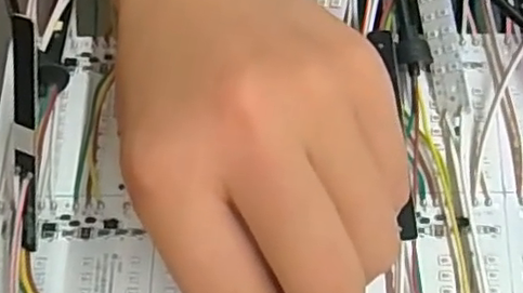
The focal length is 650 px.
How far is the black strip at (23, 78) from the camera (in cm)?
18.0
